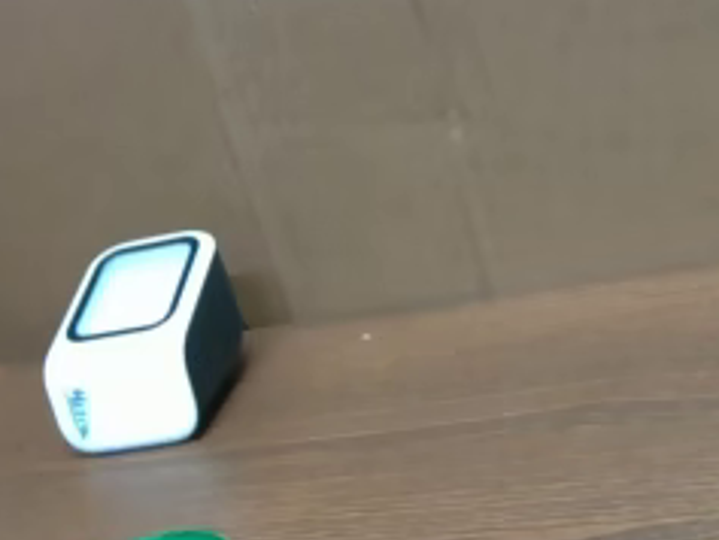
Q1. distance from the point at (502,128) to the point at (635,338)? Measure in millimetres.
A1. The distance is about 158 mm.

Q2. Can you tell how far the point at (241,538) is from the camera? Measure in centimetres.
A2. 47.2 cm from the camera.

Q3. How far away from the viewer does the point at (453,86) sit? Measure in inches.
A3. The point at (453,86) sits about 23.9 in away.

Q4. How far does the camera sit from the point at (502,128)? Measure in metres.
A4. Roughly 0.608 m.

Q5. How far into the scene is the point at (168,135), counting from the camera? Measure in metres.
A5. Close to 0.686 m.

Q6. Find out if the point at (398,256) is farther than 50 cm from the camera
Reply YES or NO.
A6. YES

